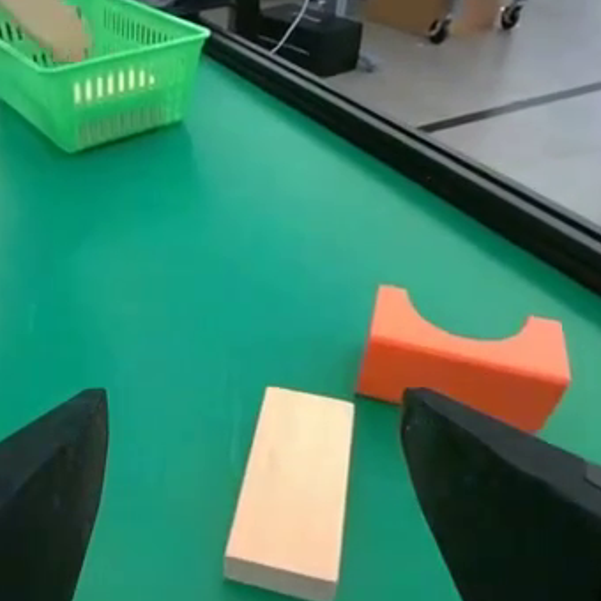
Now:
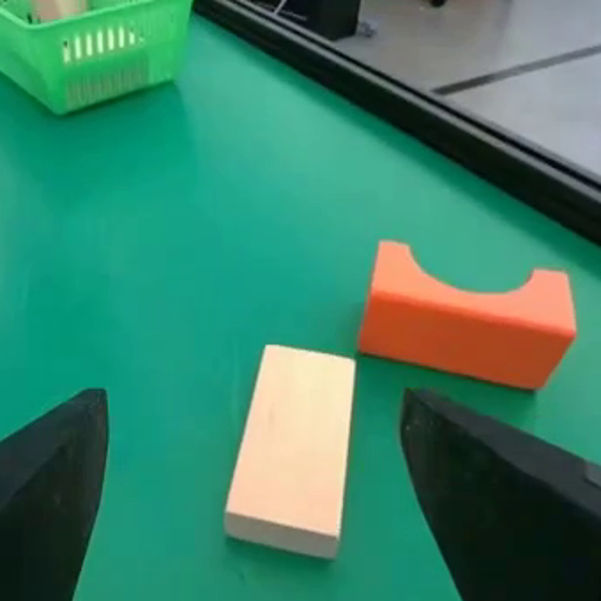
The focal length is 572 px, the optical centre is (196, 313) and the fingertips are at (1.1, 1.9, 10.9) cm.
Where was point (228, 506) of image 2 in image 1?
[228, 550]
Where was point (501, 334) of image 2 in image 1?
[496, 382]
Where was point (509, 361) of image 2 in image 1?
[505, 407]
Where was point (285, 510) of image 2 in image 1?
[284, 555]
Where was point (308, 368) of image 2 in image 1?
[308, 411]
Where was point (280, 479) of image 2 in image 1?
[279, 525]
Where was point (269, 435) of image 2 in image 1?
[269, 479]
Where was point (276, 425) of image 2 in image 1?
[276, 468]
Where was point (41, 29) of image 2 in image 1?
[54, 72]
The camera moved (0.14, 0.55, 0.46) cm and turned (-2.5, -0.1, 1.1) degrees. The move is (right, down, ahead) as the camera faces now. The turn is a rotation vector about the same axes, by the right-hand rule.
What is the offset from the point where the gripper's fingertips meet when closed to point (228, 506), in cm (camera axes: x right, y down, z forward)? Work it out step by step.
Match in image 1: (228, 550)
Lens distortion: small
Without the rotation = (228, 550) rotated by (2.5, 0.1, -1.1) degrees = (233, 521)
Disparity in y = 521 - 506 = 15 px
Pixels from centre = 521 - 313 = 208 px
Depth = (focal length * move down - pixels from centre * move ahead) / disparity = (572 * 0.55 - 208 * 0.46) / 15 = (314.6 - 95.68) / 15 = 218.92 / 15 = 14.6 cm
Right of the camera = (x - centre x) * depth / focal length = (228 - 196) * 14.6 / 572 = 0.8 cm
Down from the camera = (y - centre y) * depth / focal length = (506 - 313) * 14.6 / 572 = 4.9 cm
From the fingertips = (right, down, depth) - fingertips = (0.8, 4.9, 14.6) - (1.1, 1.9, 10.9) = (-0.3, 3.0, 3.7) cm
Between the fingers? no
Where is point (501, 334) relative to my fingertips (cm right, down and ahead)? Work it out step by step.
Match in image 1: (496, 382)
Lens distortion: small
Without the rotation = (496, 382) rotated by (2.5, 0.1, -1.1) degrees = (497, 351)
Disparity in y = 351 - 334 = 17 px
Pixels from centre = 351 - 313 = 38 px
Depth = (focal length * move down - pixels from centre * move ahead) / disparity = (572 * 0.55 - 38 * 0.46) / 17 = (314.6 - 17.48) / 17 = 297.12 / 17 = 17.5 cm
Right of the camera = (x - centre x) * depth / focal length = (501 - 196) * 17.5 / 572 = 9.3 cm
Down from the camera = (y - centre y) * depth / focal length = (334 - 313) * 17.5 / 572 = 0.6 cm
From the fingertips = (right, down, depth) - fingertips = (9.3, 0.6, 17.5) - (1.1, 1.9, 10.9) = (8.2, -1.3, 6.6) cm
Between the fingers? no
